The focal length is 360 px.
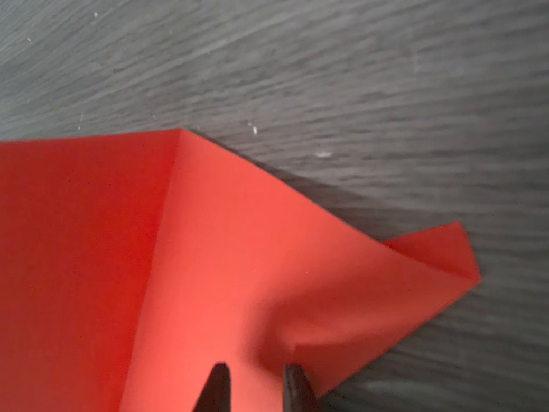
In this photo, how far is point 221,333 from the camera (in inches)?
4.20

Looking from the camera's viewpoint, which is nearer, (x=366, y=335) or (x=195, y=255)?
(x=366, y=335)

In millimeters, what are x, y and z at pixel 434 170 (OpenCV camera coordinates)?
(32, -7, 72)

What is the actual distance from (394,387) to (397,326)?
0.014 m

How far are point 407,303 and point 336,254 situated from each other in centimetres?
1.7

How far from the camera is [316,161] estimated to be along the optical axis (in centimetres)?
8.6

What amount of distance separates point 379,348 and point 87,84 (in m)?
0.140

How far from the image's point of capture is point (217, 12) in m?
0.098

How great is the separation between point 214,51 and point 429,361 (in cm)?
9.1

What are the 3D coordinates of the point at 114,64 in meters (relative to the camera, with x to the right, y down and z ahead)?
(-0.061, -0.051, 0.130)

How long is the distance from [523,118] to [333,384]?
0.224ft

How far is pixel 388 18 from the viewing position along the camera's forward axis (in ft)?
0.236

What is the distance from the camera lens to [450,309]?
0.243 feet

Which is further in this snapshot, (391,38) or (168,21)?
(168,21)

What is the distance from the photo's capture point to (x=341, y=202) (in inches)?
3.32

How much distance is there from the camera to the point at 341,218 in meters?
0.085

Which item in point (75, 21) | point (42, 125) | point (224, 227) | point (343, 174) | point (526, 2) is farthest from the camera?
point (42, 125)

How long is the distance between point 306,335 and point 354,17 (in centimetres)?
7.1

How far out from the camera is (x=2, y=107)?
20.1 centimetres

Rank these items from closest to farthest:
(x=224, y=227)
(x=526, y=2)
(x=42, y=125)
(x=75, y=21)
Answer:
1. (x=526, y=2)
2. (x=224, y=227)
3. (x=75, y=21)
4. (x=42, y=125)

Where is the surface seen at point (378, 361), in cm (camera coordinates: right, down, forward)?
(2.4, 3.3, 8.5)

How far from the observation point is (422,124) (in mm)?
72

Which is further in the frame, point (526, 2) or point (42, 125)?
point (42, 125)
